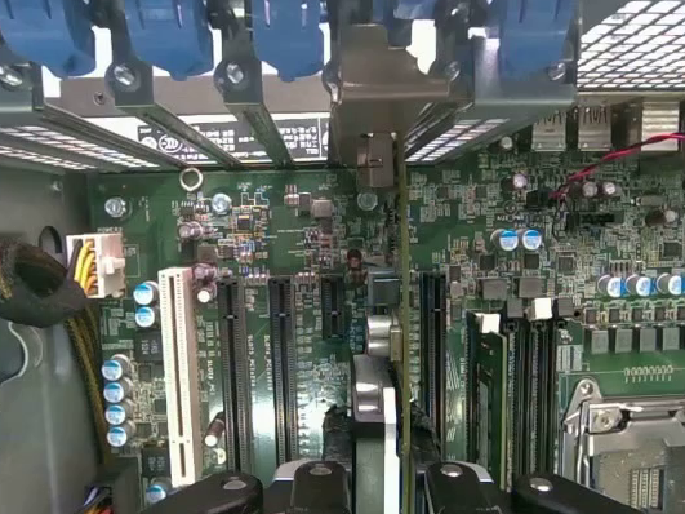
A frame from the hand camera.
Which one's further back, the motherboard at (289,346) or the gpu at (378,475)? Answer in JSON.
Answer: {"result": "motherboard"}
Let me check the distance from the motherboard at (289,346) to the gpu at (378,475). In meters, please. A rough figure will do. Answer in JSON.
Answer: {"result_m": 0.09}
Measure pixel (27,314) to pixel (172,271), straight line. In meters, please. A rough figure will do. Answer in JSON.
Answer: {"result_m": 0.05}
